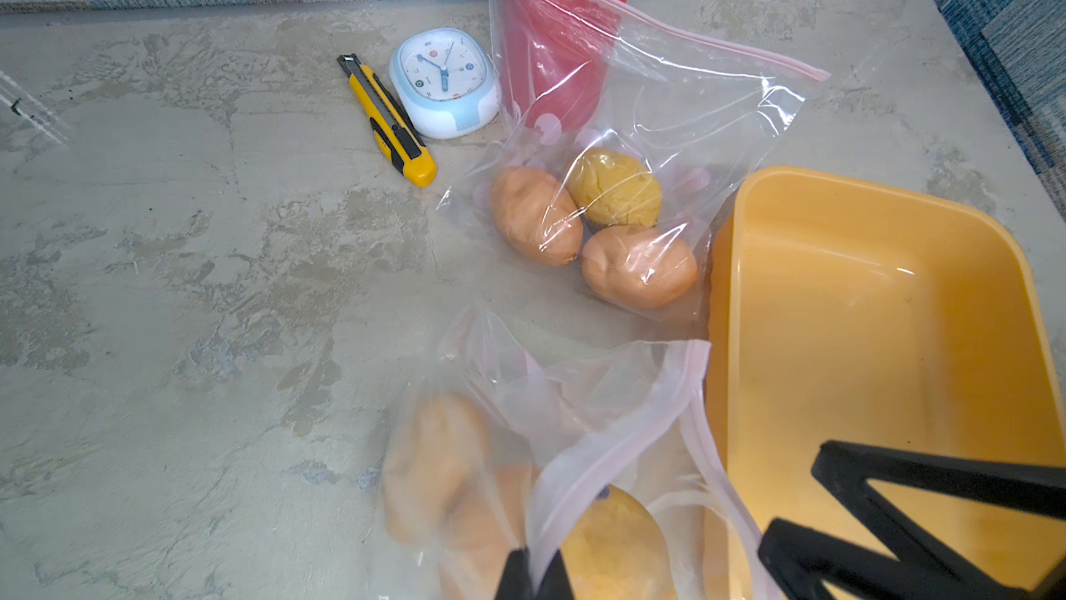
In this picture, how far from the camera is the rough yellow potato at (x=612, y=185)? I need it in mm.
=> That's 333 mm.
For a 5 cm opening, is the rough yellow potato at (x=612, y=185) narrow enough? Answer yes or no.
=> No
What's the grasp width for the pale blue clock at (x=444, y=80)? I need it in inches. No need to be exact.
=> I'd put it at 4 in.
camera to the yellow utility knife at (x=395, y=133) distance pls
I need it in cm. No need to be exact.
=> Close to 38 cm.
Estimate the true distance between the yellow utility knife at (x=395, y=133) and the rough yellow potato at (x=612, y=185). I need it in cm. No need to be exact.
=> It comes to 21 cm.
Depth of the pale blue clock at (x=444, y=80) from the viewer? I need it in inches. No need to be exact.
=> It's 16 in away.
